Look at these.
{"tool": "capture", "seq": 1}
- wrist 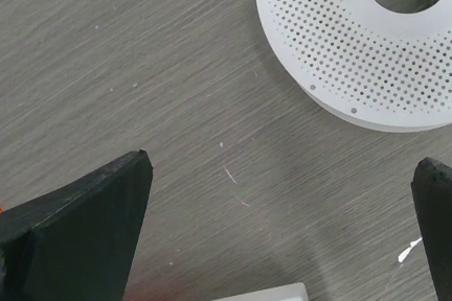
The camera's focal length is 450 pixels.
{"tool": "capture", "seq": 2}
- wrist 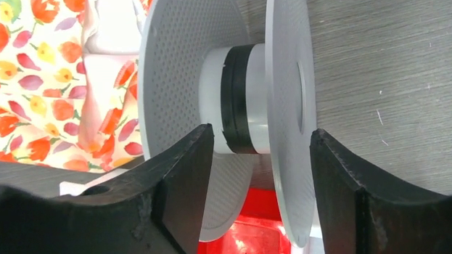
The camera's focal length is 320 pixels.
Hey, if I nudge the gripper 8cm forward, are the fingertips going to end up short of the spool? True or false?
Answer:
False.
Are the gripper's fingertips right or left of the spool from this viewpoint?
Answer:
Right.
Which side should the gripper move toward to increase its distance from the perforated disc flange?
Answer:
Left.
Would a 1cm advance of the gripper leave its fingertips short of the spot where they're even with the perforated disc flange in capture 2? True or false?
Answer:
True.
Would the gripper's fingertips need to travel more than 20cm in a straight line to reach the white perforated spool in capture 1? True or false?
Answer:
False.
